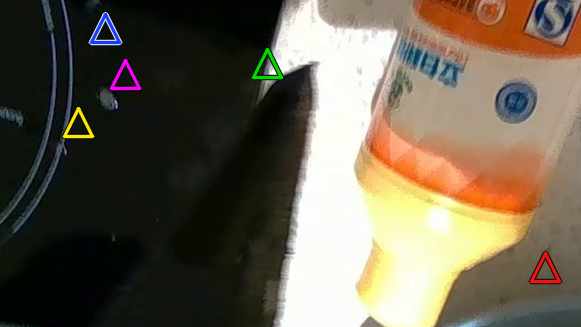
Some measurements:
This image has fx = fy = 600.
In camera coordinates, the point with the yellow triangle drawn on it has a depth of 21.5 centimeters.
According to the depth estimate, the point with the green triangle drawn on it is 19.3 centimeters from the camera.
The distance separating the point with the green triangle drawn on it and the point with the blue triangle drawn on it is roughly 5.3 centimeters.
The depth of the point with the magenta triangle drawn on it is 20.5 centimeters.
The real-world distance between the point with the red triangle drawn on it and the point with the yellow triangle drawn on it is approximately 16.2 centimeters.
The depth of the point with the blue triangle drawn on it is 20.1 centimeters.
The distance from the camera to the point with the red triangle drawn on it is 18.9 centimeters.
